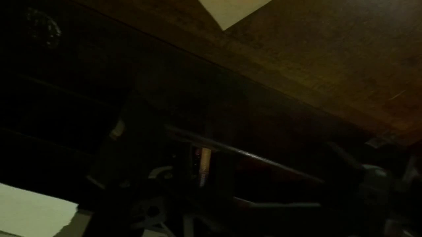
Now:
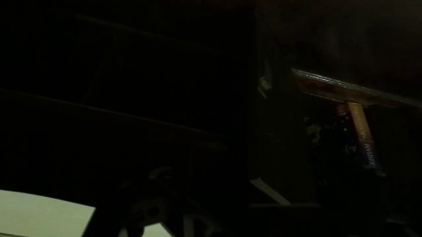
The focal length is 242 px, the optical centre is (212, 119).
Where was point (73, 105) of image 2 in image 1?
[9, 131]
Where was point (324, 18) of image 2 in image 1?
[172, 99]
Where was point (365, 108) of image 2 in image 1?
[213, 153]
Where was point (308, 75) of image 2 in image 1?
[174, 128]
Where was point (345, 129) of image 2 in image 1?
[195, 164]
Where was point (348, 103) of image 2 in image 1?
[203, 148]
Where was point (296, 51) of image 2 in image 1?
[163, 114]
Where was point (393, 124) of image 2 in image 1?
[227, 164]
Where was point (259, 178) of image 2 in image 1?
[87, 175]
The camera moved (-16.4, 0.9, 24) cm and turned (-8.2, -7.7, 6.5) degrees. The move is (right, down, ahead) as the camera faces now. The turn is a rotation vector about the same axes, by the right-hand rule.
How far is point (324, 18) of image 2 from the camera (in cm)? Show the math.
In image 1: (172, 99)
Lens distortion: small
Corrected for the turn = (172, 99) rotated by (8.2, 7.7, -6.5) degrees = (200, 67)
Parallax in x = 200 − 324 = -124 px
Pixels from centre = 200 − 212 = -12 px
Depth = (focal length × move right − pixels from centre × move ahead) / parallax = (242 × (-16.4) − (-12) × 24) / (-124) = (-3968.8 − (-288)) / (-124) = -3680.8 / (-124) = 29.7 cm
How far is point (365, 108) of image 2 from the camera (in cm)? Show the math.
In image 1: (213, 153)
Lens distortion: small
Corrected for the turn = (213, 153) rotated by (8.2, 7.7, -6.5) degrees = (247, 116)
Parallax in x = 247 − 365 = -118 px
Pixels from centre = 247 − 212 = 35 px
Depth = (focal length × move right − pixels from centre × move ahead) / parallax = (242 × (-16.4) − 35 × 24) / (-118) = (-3968.8 − 840) / (-118) = -4808.8 / (-118) = 40.8 cm
